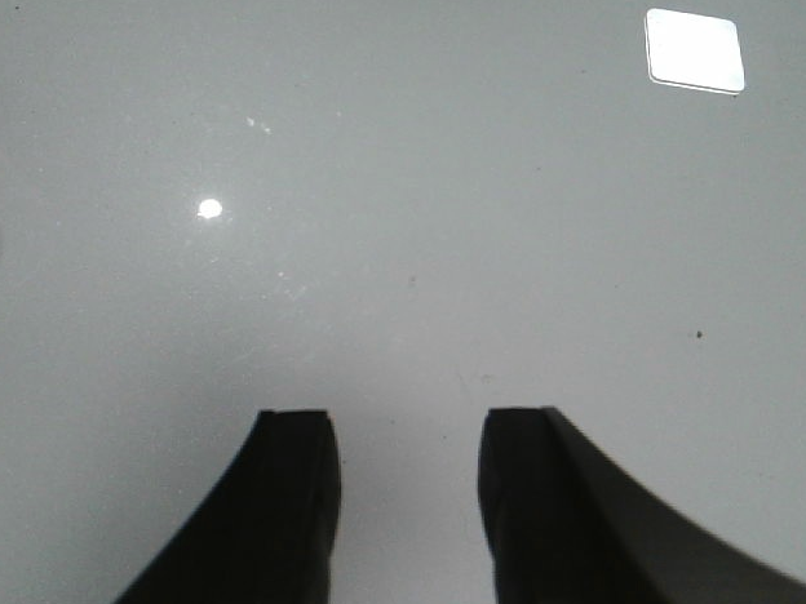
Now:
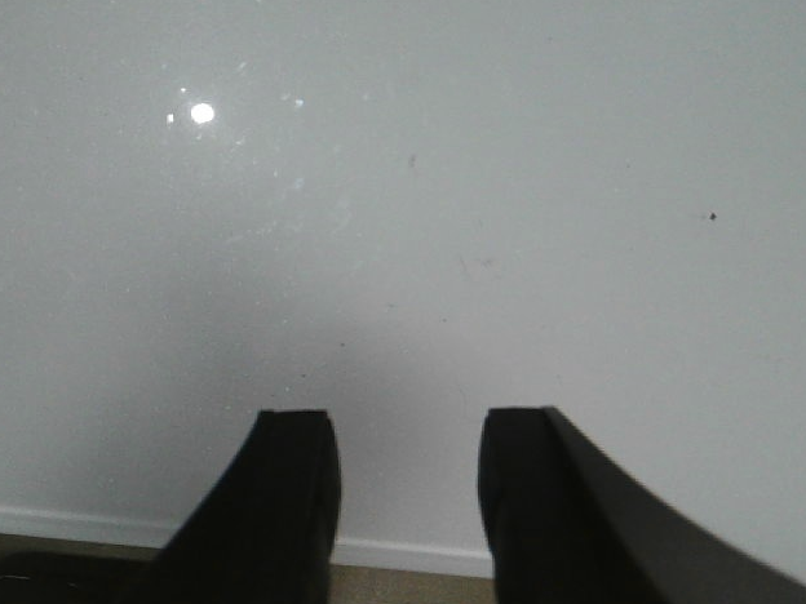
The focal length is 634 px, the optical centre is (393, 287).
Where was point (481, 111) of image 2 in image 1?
[476, 235]
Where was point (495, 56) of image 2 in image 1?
[488, 185]
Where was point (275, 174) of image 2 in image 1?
[284, 294]
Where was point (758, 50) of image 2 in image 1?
[732, 179]
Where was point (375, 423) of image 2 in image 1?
[376, 542]
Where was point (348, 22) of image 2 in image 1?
[354, 155]
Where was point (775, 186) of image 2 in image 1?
[755, 305]
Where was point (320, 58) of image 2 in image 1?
[329, 188]
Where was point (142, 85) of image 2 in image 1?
[164, 213]
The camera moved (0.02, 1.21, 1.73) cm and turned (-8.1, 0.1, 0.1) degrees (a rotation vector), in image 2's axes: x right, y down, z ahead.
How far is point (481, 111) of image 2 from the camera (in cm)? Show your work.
Same point in image 1: (476, 235)
Lens distortion: small
Corrected for the turn = (476, 235) rotated by (8.1, -0.1, -0.1) degrees = (477, 143)
Parallax in y = 143 - 111 = 32 px
Pixels from centre = 143 - 287 = -144 px
Depth = (focal length * move down - pixels from centre * move ahead) / parallax = (634 * 1.21 - (-144) * 1.73) / 32 = (767.14 - (-249.12)) / 32 = 1016.26 / 32 = 31.8 cm
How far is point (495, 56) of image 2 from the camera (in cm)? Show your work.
Same point in image 1: (488, 185)
Lens distortion: small
Corrected for the turn = (488, 185) rotated by (8.1, -0.1, -0.1) degrees = (490, 90)
Parallax in y = 90 - 56 = 34 px
Pixels from centre = 90 - 287 = -197 px
Depth = (focal length * move down - pixels from centre * move ahead) / parallax = (634 * 1.21 - (-197) * 1.73) / 34 = (767.14 - (-340.81)) / 34 = 1107.95 / 34 = 32.6 cm
